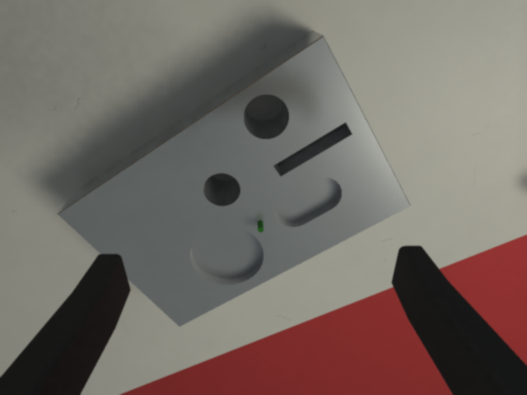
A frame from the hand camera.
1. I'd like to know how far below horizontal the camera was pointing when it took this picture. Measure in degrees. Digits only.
62
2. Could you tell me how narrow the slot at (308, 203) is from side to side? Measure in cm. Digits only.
3
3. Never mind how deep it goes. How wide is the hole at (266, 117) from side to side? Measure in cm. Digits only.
3
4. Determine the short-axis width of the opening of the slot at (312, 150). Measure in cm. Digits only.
1
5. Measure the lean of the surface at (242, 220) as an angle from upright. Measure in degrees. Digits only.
90
